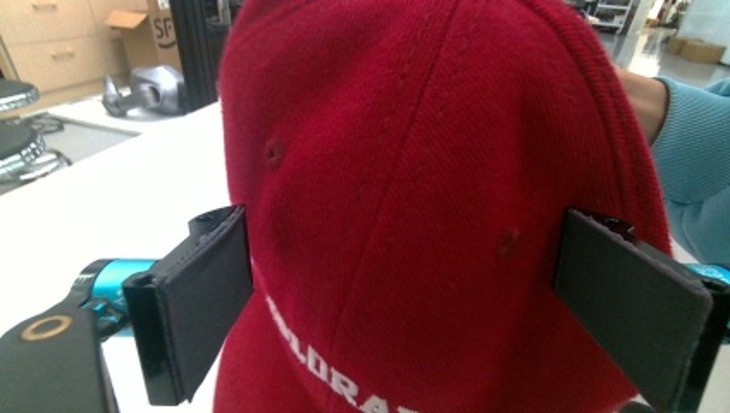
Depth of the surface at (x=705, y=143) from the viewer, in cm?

about 18 centimetres

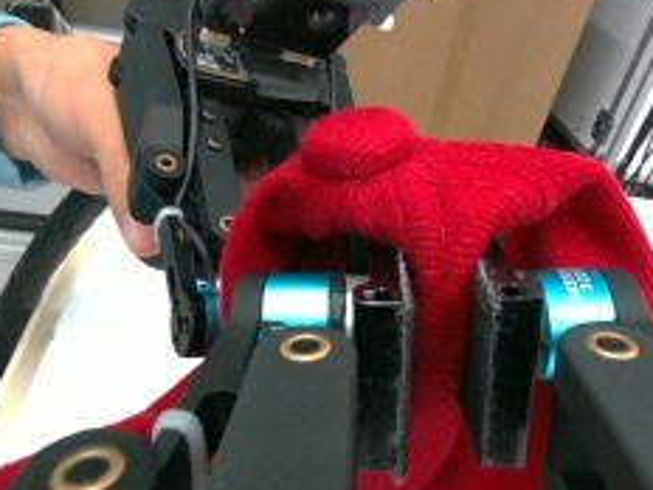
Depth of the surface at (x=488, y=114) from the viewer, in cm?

about 187 centimetres

